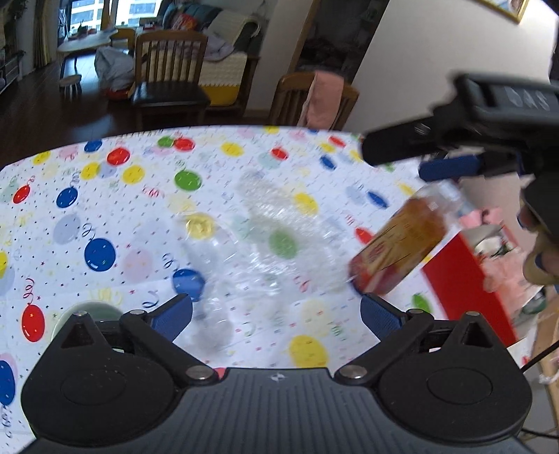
The camera sees the spot at pixel [222, 265] at a depth of 30.1 cm.
Between the red box at [465, 290] and the amber label at [398, 244], the greater distance from the camera belongs to the red box.
Out of the spot at pixel [501, 250] and the spot at pixel [138, 224], closest to the camera is the spot at pixel [138, 224].
Seen from the camera, the balloon-print tablecloth at [105, 196] lies at a depth of 31.0 cm.
